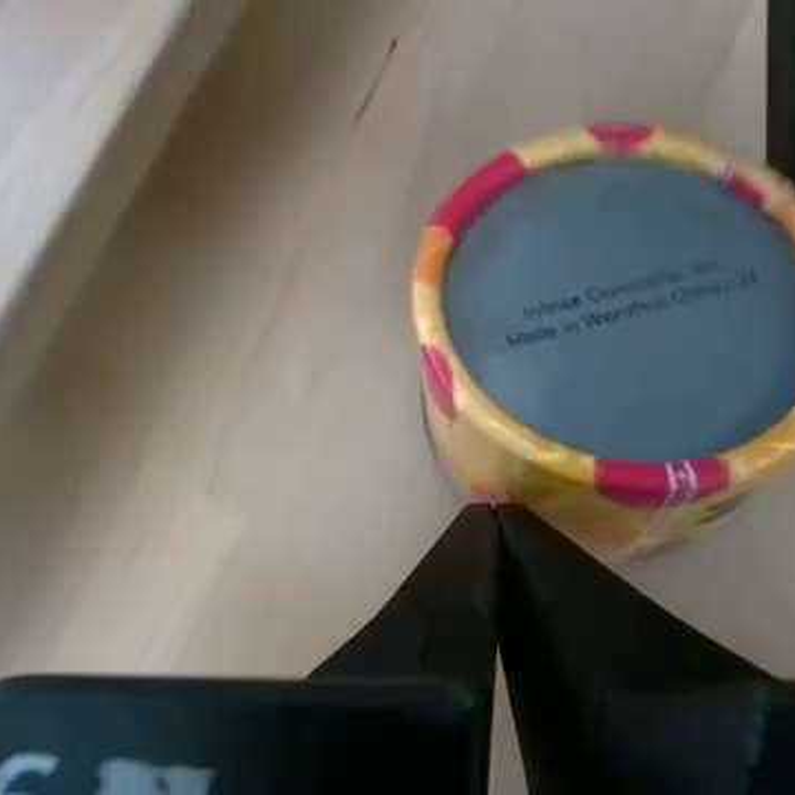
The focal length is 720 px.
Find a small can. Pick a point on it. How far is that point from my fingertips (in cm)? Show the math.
Where the fingertips would meet: at (490, 529), depth ≈ 11.0 cm
Small can: at (634, 294), depth ≈ 9.9 cm
Forward = object depth - fingertip depth = 9.9 - 11.0 = -1.1 cm
Right of the fingertips ≈ 1.9 cm
Down from the fingertips ≈ -3.4 cm
Straight-line distance = √(forward² + right² + down²) = √((-1.1)² + 1.9² + (-3.4)²) = 4.0 cm
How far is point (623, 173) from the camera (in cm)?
10.6
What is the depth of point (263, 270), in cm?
14.5
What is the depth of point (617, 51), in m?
0.150
